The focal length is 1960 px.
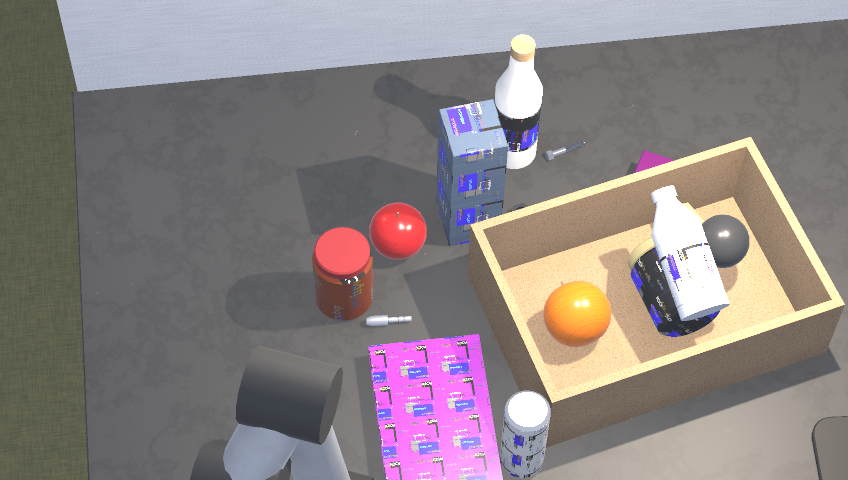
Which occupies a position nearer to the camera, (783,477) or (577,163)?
(783,477)

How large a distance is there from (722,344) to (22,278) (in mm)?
1668

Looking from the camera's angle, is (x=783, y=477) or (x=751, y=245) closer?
(x=783, y=477)

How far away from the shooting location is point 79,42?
2.752m

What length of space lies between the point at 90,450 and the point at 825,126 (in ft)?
3.473

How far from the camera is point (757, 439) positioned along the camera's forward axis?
7.838ft

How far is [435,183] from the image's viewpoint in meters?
2.579

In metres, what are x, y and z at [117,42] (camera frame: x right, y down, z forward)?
(-0.431, -0.278, 2.763)

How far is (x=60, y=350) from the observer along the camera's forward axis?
3509mm

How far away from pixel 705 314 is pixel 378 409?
0.411 meters

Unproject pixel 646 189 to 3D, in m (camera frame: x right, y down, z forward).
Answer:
(0.280, -0.063, 2.468)

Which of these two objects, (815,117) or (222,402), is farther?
(815,117)

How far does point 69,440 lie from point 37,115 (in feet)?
2.302

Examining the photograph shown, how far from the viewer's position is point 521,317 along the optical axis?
2336 mm

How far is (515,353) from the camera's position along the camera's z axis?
2.380 meters

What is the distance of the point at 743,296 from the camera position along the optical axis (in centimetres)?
249.1

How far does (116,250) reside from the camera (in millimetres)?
2518
